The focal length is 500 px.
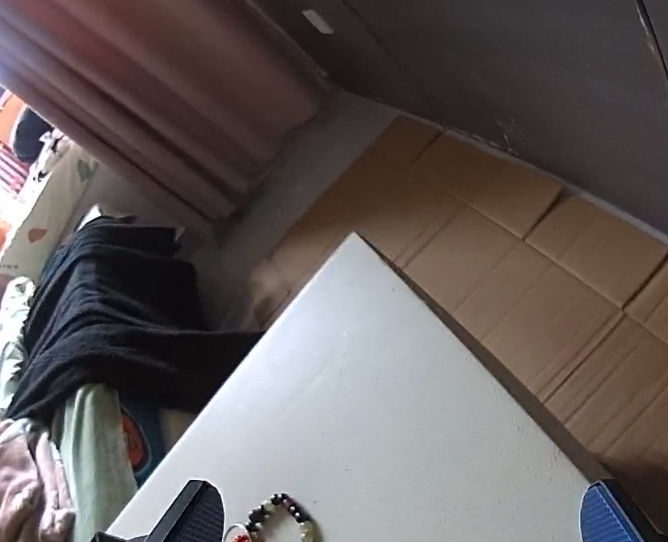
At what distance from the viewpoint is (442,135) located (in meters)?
1.172

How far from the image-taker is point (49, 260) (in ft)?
5.180

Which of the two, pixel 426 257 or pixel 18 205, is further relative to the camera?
pixel 18 205

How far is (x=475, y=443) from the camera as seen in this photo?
0.222 meters

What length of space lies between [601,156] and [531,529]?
626 millimetres

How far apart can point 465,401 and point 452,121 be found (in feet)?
3.159

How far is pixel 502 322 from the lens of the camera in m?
0.769

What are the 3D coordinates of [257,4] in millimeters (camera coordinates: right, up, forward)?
(-264, 856, 1416)

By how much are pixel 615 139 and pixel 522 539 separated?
22.67 inches

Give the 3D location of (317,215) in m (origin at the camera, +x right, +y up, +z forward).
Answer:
(-0.047, 0.151, 1.352)

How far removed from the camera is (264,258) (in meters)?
1.421

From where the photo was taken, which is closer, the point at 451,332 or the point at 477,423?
the point at 477,423

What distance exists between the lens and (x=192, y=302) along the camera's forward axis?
1.249m

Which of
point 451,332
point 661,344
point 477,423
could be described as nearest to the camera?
point 477,423

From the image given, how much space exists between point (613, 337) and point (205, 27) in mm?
1375

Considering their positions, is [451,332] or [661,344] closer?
[451,332]

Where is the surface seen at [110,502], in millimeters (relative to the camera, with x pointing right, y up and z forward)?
(-293, -276, 536)

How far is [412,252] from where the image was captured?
39.82 inches

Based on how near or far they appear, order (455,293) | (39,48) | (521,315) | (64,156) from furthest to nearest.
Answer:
(64,156) > (39,48) > (455,293) > (521,315)

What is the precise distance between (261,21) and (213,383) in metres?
1.150

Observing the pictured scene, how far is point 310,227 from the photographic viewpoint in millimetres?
1341

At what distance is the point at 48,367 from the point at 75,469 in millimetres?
243

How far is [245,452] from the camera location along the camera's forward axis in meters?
0.341
